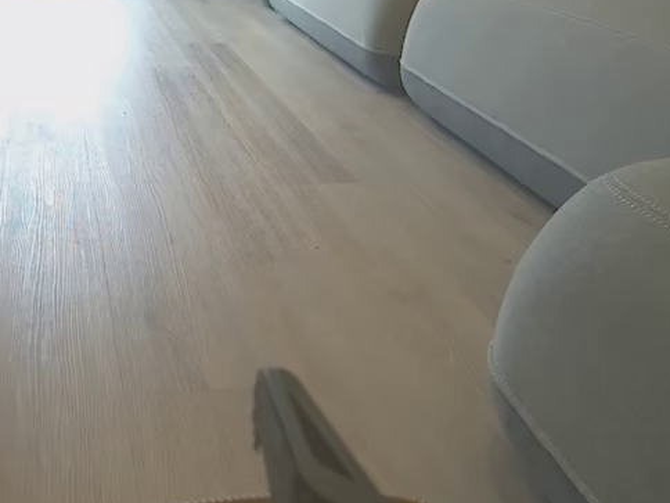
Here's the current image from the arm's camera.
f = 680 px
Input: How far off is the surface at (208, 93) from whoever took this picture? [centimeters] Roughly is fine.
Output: 179 centimeters.
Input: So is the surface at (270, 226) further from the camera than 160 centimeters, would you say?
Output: No.
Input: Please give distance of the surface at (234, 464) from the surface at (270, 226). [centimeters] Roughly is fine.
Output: 55 centimeters.
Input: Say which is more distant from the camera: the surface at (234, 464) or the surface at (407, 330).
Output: The surface at (407, 330).
